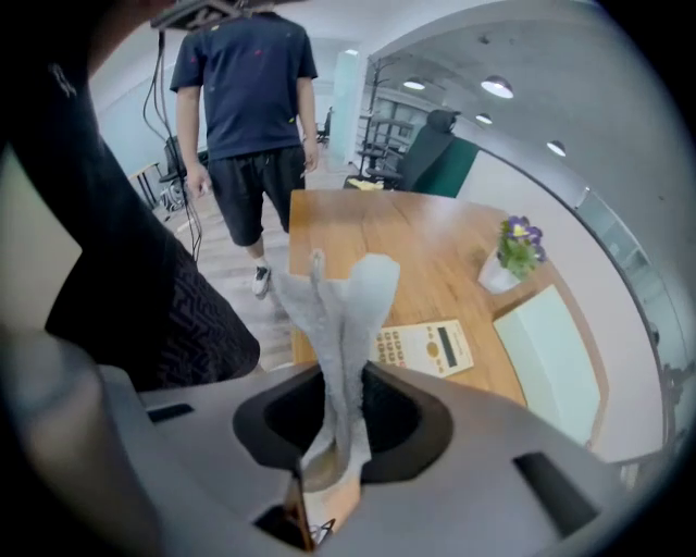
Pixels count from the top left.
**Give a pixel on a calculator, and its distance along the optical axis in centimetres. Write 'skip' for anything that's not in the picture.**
[426, 347], 18.9 cm

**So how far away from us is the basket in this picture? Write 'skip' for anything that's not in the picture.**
skip

